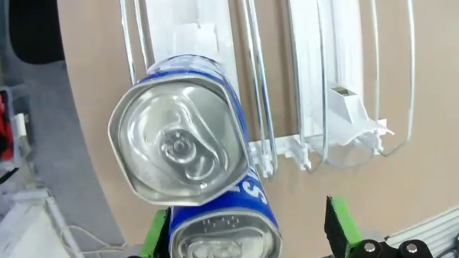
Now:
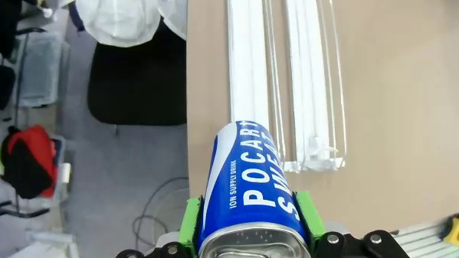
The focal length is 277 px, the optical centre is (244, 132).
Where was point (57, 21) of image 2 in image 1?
out of view
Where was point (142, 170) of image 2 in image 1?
hidden
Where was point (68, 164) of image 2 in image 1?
[21, 115]
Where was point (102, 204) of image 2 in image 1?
[68, 149]
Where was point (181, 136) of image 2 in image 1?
hidden
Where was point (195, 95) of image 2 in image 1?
[74, 26]
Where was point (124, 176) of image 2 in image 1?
hidden
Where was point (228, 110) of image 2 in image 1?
[143, 45]
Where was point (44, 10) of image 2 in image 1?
out of view
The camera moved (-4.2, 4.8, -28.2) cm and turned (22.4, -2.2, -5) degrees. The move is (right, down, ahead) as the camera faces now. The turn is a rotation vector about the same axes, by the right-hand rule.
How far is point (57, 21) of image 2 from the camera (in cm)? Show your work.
Match in image 1: out of view, so can't triangulate
Depth by eye ≈ 133.1 cm
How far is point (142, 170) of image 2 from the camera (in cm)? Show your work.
Match in image 1: hidden, so can't triangulate
Depth by eye ≈ 138.6 cm
